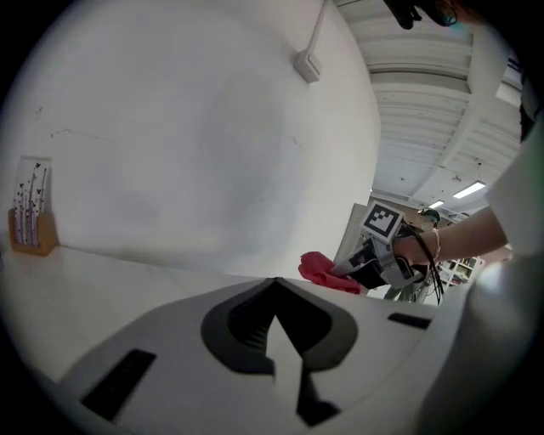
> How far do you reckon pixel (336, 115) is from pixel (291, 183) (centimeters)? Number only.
42.0
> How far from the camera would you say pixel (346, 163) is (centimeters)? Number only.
65.0
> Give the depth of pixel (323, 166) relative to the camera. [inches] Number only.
19.1
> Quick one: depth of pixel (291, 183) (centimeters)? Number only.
38.5
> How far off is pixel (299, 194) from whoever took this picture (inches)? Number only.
16.9
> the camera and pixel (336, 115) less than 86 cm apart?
Yes.
